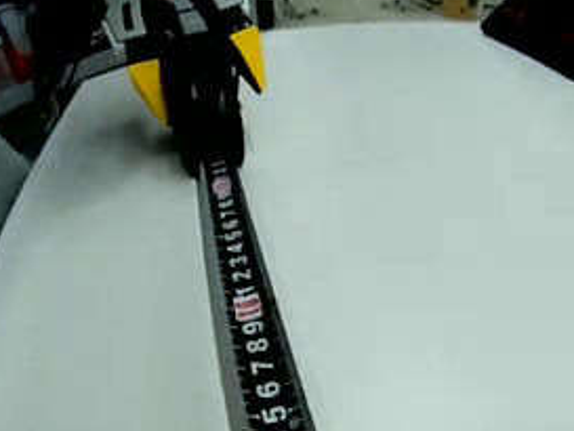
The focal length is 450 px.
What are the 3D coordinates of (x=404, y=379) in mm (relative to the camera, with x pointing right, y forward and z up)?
(44, 154, -60)

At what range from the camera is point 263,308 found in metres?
0.18

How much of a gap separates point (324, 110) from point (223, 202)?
0.485 ft

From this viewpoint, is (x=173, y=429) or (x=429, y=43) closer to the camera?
(x=173, y=429)

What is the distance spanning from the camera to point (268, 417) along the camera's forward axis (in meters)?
0.14

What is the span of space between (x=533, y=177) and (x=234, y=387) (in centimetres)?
22.5

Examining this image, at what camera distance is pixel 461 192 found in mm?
247

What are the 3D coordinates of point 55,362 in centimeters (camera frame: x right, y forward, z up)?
(-10.7, 17.7, -6.2)

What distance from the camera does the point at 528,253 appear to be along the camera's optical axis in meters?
0.20

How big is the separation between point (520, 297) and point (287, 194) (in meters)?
0.14

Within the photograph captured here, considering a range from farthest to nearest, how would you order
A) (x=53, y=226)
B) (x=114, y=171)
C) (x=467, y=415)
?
(x=114, y=171), (x=53, y=226), (x=467, y=415)

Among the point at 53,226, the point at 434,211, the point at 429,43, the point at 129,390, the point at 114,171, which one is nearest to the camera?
the point at 129,390

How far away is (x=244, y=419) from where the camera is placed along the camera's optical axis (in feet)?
0.45

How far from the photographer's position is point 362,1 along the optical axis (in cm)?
405.0

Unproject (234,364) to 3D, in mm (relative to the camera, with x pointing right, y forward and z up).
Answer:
(-21, 167, -58)

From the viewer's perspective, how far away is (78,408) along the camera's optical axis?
0.512ft

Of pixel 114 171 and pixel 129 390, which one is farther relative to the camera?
pixel 114 171

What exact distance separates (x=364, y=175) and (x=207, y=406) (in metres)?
0.17

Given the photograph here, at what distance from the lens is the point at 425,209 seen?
236mm

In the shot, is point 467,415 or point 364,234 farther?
point 364,234

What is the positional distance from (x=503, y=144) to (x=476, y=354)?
191 millimetres

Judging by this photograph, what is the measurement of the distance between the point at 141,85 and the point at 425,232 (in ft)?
0.73

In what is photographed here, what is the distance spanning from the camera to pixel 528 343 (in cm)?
16.0
